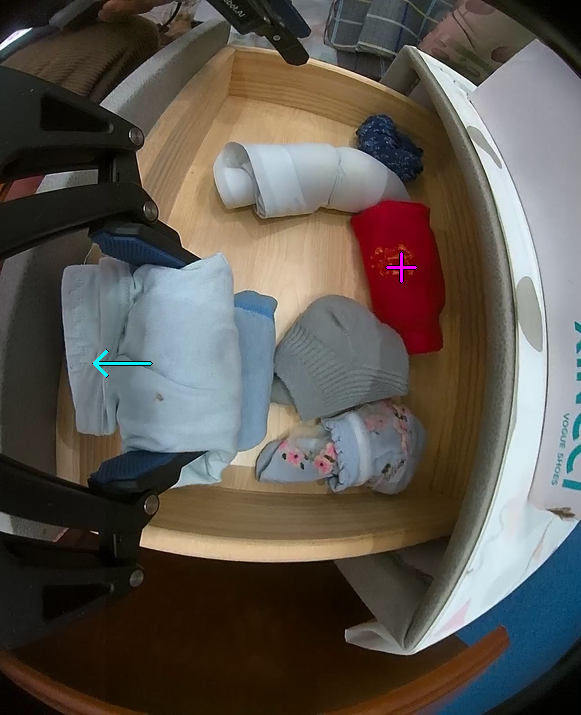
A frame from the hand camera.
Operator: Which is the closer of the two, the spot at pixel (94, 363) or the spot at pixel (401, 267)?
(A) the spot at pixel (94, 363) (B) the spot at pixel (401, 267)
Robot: (A)
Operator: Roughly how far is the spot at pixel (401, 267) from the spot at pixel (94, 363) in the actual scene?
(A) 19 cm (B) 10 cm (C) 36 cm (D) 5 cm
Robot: (A)
